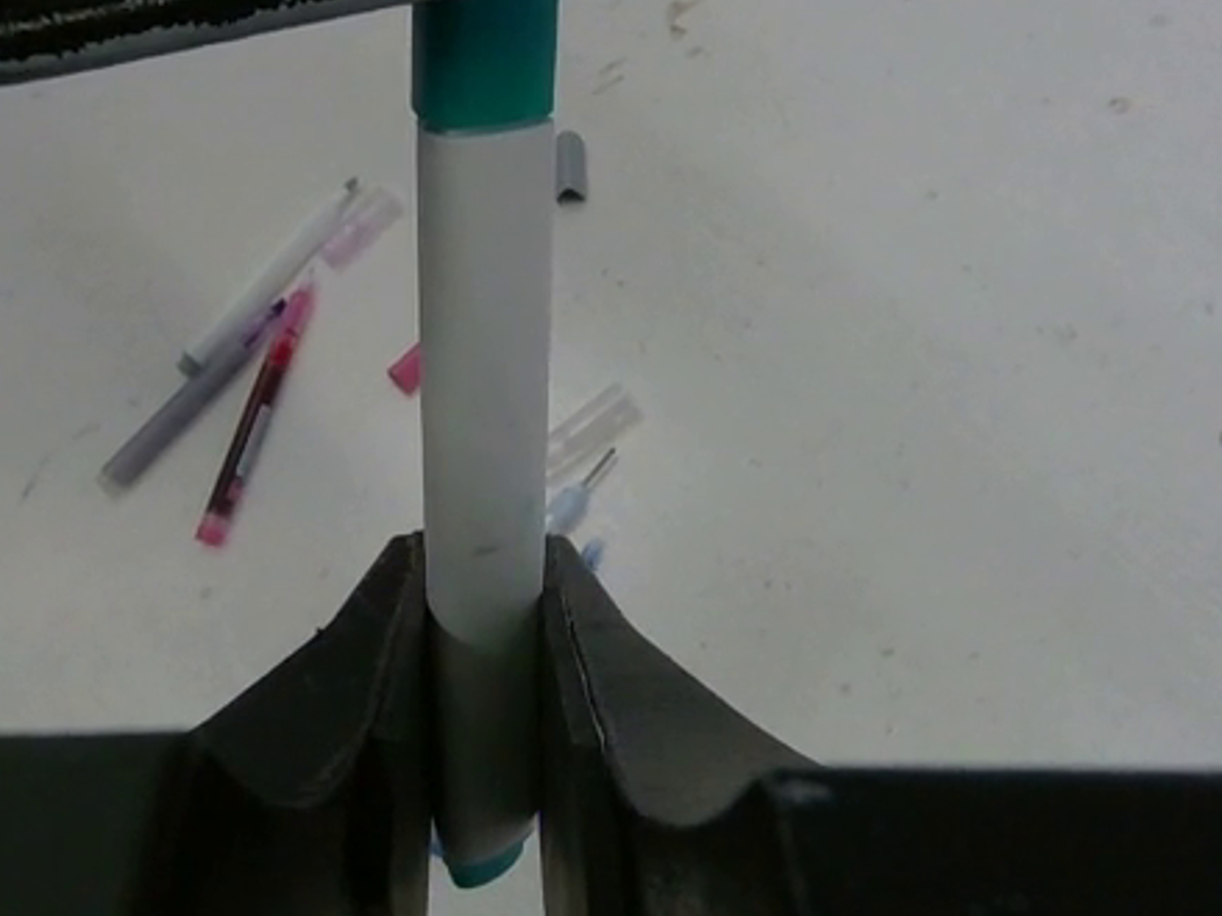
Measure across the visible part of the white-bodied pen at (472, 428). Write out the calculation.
Physical size ≈ 1.2 cm
Edge pixels: (424, 428), (546, 430)
Size in the image = √((546 - 424)² + (430 - 428)²) = 122 px
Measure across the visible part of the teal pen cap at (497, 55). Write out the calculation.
Physical size ≈ 1.2 cm
Edge pixels: (413, 55), (555, 55)
Size in the image = 555 - 413 = 142 px
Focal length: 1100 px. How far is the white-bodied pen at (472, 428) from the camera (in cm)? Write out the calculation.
Depth = focal length · physical size / size in the image = 1100 · 1.2 / 122 = 10.8 cm
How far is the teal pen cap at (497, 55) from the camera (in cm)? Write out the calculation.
Depth = focal length · physical size / size in the image = 1100 · 1.2 / 142 = 9.3 cm
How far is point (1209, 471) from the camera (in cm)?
36.5
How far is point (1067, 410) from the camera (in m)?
0.382
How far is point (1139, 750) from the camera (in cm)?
33.5
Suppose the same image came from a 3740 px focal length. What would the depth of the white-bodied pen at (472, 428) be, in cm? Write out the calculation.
Depth = focal length · physical size / size in the image = 3740 · 1.2 / 122 = 36.8 cm
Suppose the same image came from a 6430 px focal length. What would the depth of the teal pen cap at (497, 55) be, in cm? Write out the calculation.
Depth = focal length · physical size / size in the image = 6430 · 1.2 / 142 = 54.3 cm
